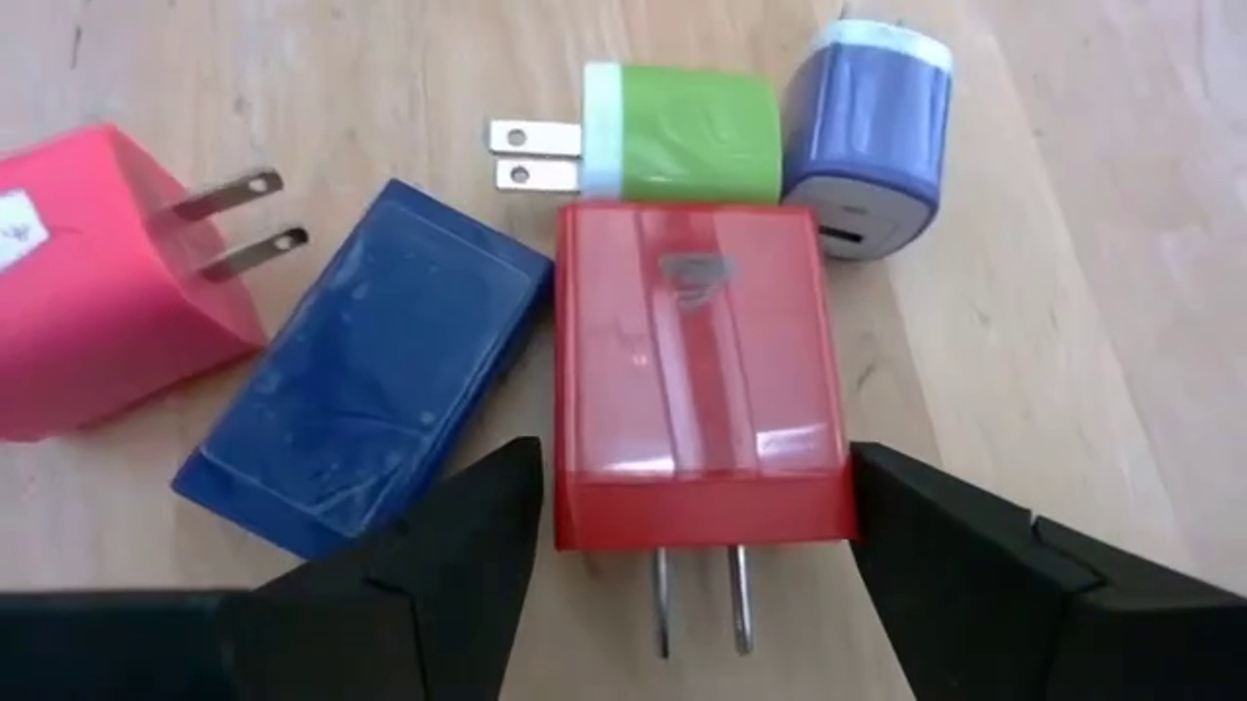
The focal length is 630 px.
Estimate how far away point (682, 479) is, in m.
0.088
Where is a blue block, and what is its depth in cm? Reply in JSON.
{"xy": [371, 390], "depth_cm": 9.7}
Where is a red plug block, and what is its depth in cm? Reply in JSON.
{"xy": [704, 370], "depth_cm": 9.3}
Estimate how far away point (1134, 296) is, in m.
0.138
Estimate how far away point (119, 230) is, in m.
0.086
